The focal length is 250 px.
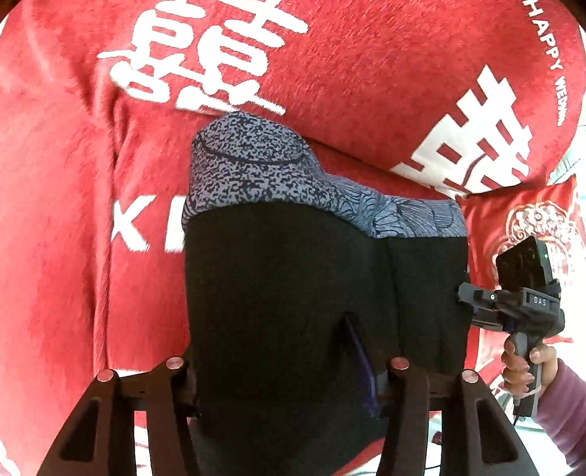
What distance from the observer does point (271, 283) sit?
0.328ft

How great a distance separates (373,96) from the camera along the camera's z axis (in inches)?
8.39

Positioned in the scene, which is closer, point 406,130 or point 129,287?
point 129,287

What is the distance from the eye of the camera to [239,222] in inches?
4.12

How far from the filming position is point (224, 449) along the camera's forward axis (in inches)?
2.84

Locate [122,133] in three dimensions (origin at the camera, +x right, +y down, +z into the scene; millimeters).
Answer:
(-174, -111, 194)

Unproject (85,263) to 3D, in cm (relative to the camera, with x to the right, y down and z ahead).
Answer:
(-17.9, 1.9, 15.7)

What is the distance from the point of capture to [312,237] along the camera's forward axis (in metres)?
0.119

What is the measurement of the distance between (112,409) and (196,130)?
251 mm

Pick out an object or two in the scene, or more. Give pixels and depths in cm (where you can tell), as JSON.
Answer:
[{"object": "large red pillow", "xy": [365, 59], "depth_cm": 17.9}, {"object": "red bedspread", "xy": [47, 218]}, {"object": "pants", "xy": [306, 290], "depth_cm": 10.8}, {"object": "small red cushion", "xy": [525, 218]}]

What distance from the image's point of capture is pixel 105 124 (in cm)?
17.4

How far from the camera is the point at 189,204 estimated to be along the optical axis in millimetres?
111

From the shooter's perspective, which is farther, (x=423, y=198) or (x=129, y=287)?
(x=423, y=198)

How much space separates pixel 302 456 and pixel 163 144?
27.2 centimetres

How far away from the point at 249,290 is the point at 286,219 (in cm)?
3.7

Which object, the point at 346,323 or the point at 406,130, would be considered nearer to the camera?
the point at 346,323

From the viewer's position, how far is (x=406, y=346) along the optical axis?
0.160 metres

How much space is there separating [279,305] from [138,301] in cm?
14.3
